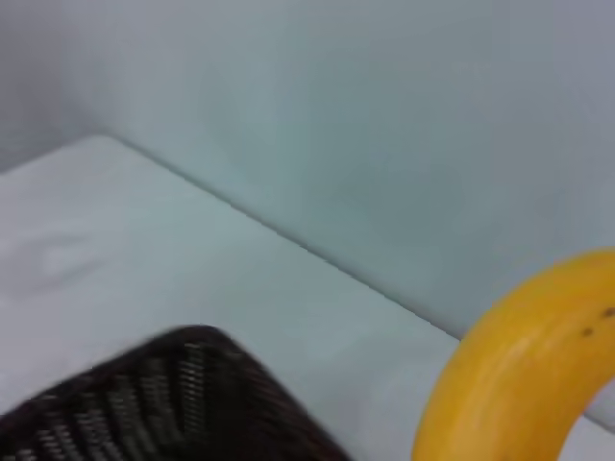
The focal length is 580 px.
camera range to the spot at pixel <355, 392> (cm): 53.4
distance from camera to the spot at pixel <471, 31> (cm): 41.9
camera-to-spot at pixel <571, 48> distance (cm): 37.9
